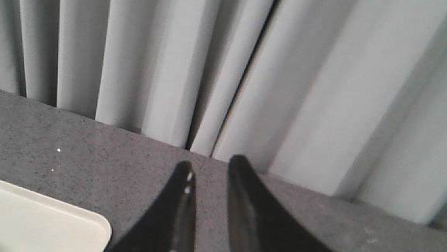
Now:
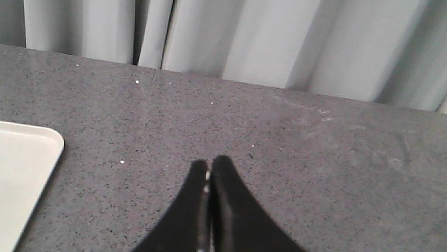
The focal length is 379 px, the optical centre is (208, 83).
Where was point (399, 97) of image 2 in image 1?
out of view
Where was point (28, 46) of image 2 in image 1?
[97, 119]
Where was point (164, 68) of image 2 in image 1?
[214, 157]
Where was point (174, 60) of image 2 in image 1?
[224, 151]
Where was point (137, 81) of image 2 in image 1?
hidden
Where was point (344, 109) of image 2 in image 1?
[393, 231]
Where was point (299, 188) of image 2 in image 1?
out of view
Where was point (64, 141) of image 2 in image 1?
[112, 230]
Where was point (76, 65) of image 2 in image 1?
[135, 144]
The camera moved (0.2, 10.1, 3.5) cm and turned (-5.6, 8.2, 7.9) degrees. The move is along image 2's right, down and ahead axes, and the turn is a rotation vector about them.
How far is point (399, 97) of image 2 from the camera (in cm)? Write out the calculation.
In image 1: out of view, so can't triangulate
Depth ≈ 75.3 cm
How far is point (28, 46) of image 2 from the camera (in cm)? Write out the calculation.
In image 1: (97, 119)
Lens distortion: small
Corrected for the turn = (97, 119) rotated by (5.6, -8.2, -7.9) degrees = (40, 102)
Parallax in y = 102 − 46 = 56 px
Pixels from centre = 102 − 83 = 19 px
Depth = (focal length × move down − pixels from centre × move ahead) ÷ parallax = (379 × 10.1 − 19 × 3.5) ÷ 56 = (3827.9 − 66.5) ÷ 56 = 3761.4 ÷ 56 = 67.2 cm
